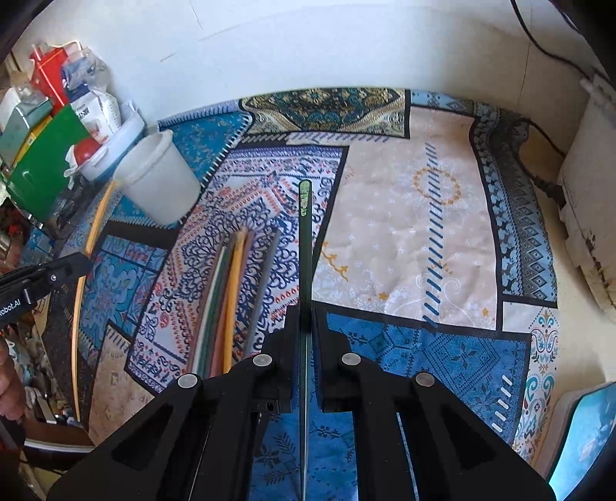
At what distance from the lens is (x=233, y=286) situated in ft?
0.66

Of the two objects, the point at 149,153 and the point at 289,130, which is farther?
the point at 289,130

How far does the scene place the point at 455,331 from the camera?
15.1 centimetres

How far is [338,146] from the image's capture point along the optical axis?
10.83 inches

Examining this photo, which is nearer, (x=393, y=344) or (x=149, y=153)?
(x=393, y=344)

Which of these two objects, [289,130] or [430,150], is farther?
[289,130]

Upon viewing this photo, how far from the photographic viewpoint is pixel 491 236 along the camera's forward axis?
0.18 m

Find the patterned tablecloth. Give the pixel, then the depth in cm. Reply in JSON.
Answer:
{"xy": [404, 238], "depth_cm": 19.8}

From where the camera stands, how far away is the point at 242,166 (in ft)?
0.97

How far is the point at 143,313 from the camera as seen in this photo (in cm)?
22.2

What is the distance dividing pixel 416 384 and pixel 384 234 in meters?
0.16

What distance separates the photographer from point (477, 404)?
0.12 metres

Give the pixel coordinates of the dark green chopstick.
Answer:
(305,247)

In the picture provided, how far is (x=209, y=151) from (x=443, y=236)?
0.35 m

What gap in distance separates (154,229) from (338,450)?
0.33m

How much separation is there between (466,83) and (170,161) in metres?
0.38

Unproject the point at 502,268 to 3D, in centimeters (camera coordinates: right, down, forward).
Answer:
(18.5, 1.3, 16.0)

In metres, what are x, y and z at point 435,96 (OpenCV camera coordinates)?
(0.164, -0.192, 0.208)

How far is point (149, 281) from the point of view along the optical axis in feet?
0.79
